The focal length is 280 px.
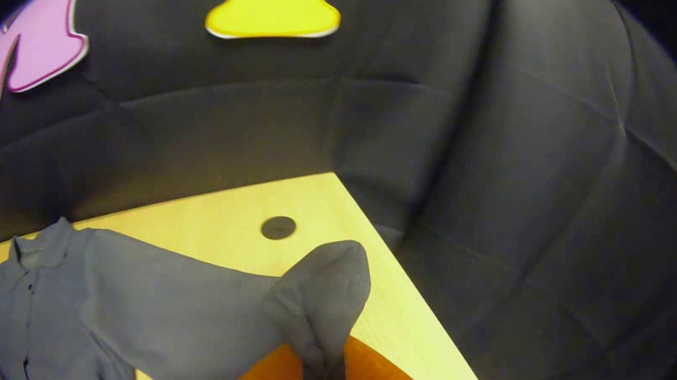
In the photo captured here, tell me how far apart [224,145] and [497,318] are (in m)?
0.596

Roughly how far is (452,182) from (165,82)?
45.6 cm

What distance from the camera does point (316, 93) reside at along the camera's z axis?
1.109ft

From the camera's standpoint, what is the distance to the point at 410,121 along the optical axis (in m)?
0.419

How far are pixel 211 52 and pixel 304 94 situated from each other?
0.135 meters

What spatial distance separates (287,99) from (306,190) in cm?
15.0

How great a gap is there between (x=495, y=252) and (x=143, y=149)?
585mm

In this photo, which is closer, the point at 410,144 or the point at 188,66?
the point at 188,66

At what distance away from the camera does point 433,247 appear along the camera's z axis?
0.493m

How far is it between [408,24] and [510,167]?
0.283 m

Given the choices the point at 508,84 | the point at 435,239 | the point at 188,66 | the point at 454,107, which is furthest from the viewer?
the point at 435,239

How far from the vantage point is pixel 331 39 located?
282 mm

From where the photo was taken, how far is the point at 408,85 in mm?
371

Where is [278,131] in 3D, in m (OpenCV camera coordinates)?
(-0.081, -0.094, 0.359)

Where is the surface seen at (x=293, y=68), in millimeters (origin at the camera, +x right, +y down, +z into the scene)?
(-51, -170, 297)

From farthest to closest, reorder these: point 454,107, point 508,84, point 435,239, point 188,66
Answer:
point 435,239
point 454,107
point 508,84
point 188,66

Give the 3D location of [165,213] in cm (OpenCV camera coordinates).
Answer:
(-25.2, 3.3, 33.4)

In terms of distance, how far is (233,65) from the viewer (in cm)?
26.4

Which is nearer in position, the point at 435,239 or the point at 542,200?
the point at 542,200

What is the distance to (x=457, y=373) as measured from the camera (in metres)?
0.155

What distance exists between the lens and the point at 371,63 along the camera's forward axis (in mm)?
327

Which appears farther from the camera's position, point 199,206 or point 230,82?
point 199,206

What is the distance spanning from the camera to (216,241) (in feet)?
0.958
